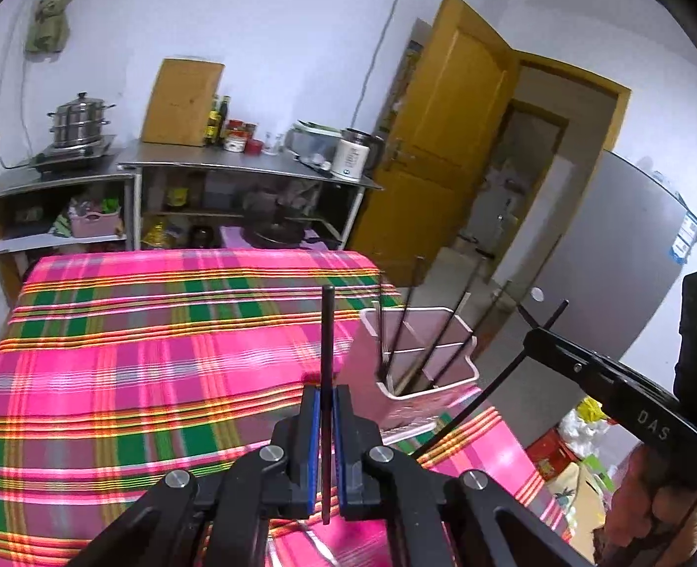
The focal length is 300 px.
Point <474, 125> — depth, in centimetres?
The camera is 161.8cm from point <474, 125>.
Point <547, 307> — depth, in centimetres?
The camera is 101.9cm from point <547, 307>.
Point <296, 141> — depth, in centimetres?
The camera is 146.4cm from point <296, 141>.
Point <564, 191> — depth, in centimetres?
The camera is 224.9cm from point <564, 191>.
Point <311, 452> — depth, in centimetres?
The camera is 7.6cm from point <311, 452>.
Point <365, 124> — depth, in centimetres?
The camera is 170.2cm from point <365, 124>.
